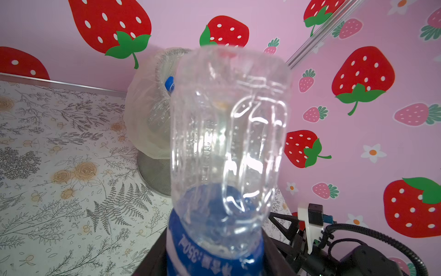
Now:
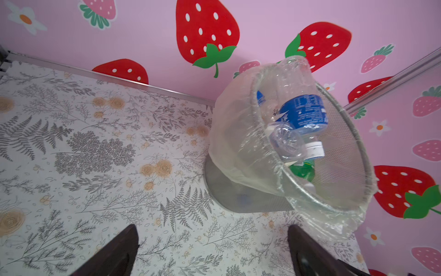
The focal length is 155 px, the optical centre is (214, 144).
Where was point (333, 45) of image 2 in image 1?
[237, 37]
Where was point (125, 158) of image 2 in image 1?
[26, 169]
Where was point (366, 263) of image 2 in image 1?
[289, 208]
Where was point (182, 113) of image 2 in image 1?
[102, 109]
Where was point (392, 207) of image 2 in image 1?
[298, 161]
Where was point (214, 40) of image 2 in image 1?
[124, 27]
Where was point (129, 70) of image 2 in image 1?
[15, 62]
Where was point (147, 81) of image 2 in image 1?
[47, 76]
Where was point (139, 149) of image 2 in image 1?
[46, 155]
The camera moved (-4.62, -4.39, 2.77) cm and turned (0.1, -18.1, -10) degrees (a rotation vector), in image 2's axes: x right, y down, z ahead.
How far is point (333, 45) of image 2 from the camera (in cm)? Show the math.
In image 1: (237, 37)
Lens distortion: small, but non-square pixels can throw off triangulation
Estimated depth: about 45.8 cm
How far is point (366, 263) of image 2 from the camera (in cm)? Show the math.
In image 1: (289, 208)
Lens distortion: small, but non-square pixels can throw off triangulation
Estimated depth: about 61.0 cm
